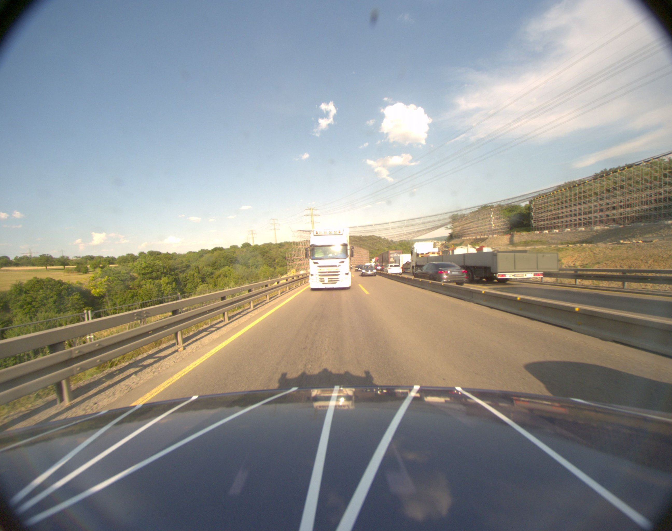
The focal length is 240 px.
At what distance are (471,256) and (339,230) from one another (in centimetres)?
869

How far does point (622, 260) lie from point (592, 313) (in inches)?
3031

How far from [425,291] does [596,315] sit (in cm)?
663

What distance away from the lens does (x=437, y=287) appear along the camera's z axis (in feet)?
37.3

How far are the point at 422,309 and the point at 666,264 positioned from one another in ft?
243

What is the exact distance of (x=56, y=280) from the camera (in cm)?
7172

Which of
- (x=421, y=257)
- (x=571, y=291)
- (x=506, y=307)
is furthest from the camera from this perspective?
(x=421, y=257)

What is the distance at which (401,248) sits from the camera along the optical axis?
1760 inches

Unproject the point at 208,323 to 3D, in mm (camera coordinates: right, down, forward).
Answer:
(-2958, 1279, 5419)

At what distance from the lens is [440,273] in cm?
1301

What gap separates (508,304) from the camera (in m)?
6.60

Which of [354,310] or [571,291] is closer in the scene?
[354,310]

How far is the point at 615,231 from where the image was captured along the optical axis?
71567 mm

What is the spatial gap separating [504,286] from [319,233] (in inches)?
438

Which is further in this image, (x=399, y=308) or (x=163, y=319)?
(x=399, y=308)

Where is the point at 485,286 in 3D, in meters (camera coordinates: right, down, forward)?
(8.96, 1.08, 14.22)

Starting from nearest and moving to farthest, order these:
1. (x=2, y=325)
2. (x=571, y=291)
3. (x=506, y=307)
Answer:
(x=506, y=307) → (x=571, y=291) → (x=2, y=325)

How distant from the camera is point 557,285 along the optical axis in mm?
12515

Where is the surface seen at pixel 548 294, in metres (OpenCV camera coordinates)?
(9.24, 1.15, 10.33)

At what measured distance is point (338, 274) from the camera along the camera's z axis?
13.5m

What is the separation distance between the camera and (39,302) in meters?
66.6

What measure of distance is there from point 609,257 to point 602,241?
19.2 metres

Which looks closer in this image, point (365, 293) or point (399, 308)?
point (399, 308)
